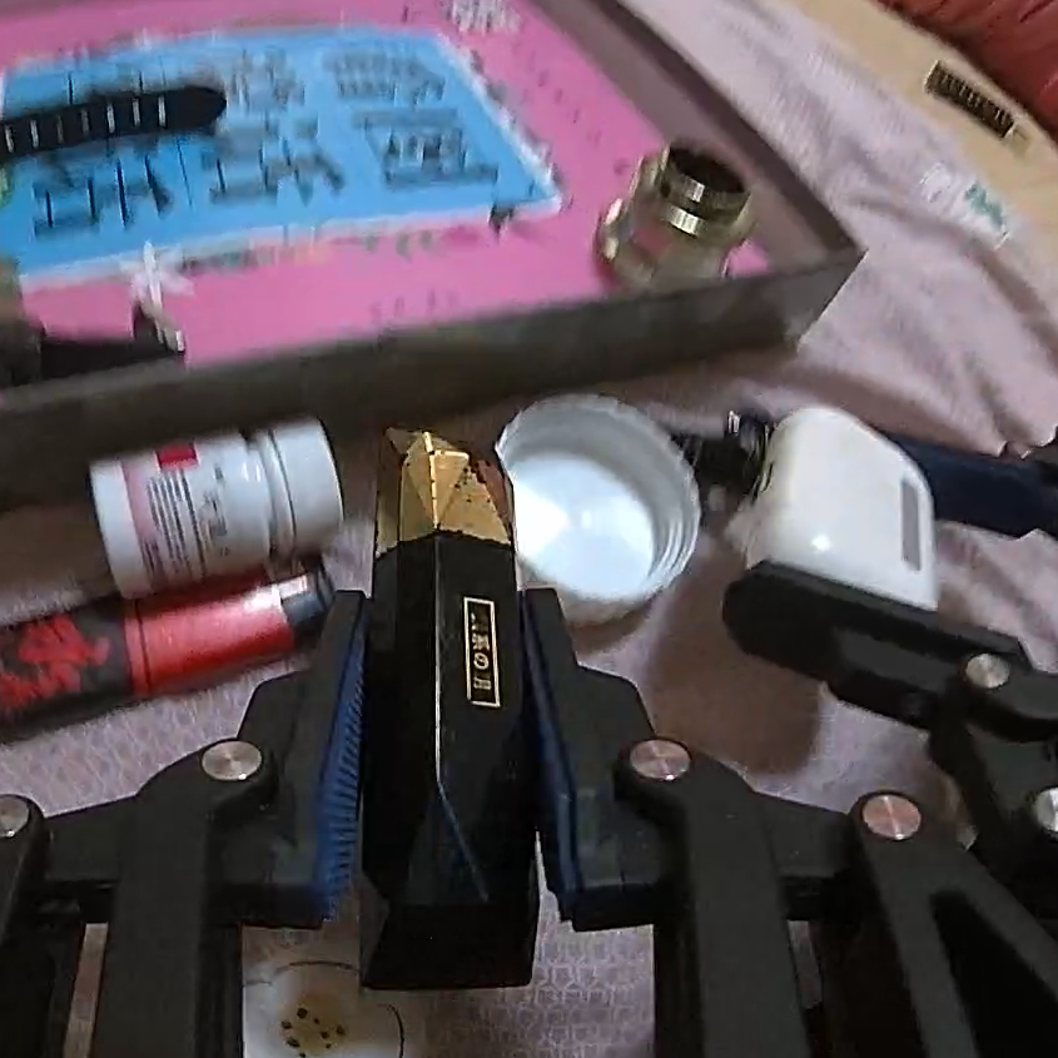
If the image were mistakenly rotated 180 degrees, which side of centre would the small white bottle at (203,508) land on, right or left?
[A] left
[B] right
[B]
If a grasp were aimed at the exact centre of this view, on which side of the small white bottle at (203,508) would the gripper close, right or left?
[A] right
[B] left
[A]
